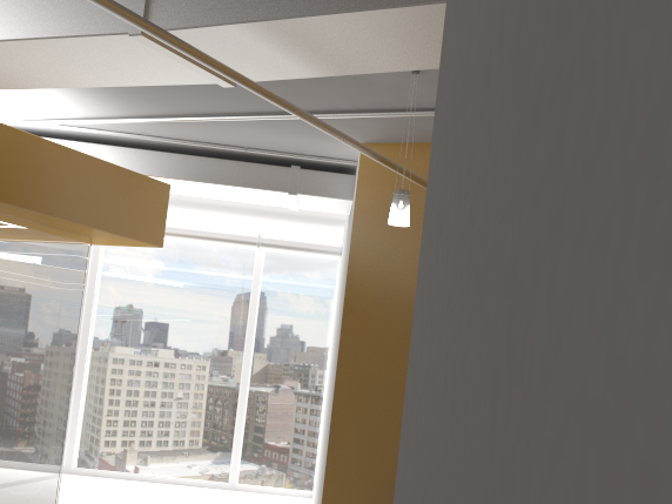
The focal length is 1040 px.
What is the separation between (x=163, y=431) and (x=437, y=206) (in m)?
16.8

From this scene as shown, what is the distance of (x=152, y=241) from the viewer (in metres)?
11.4

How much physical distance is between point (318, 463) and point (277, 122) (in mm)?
6406

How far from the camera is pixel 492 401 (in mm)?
1281

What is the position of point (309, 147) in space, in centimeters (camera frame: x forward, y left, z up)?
(1132, 28, 112)

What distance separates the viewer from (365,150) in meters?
7.99

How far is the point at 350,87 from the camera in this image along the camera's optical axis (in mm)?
8939

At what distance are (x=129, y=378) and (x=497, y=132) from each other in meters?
17.6

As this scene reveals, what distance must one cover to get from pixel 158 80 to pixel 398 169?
6.74 feet

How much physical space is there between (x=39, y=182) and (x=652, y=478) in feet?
32.0

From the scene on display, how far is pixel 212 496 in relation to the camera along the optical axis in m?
17.0

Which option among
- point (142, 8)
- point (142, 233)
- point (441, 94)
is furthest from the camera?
point (142, 233)

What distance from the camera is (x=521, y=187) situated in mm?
1267

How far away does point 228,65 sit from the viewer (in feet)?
23.2

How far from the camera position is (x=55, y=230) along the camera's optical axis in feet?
35.5

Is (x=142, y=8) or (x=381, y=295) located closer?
(x=142, y=8)

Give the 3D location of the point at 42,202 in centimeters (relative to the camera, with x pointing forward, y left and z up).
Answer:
(997, 274, 45)

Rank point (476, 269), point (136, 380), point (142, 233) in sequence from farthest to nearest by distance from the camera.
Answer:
1. point (136, 380)
2. point (142, 233)
3. point (476, 269)

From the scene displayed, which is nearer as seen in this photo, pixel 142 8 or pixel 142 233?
pixel 142 8

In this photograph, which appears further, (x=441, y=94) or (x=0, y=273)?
(x=0, y=273)

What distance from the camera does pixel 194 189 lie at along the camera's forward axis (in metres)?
12.4

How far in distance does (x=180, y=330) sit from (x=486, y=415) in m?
17.6

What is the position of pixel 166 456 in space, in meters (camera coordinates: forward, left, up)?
(18.30, 2.98, -3.59)
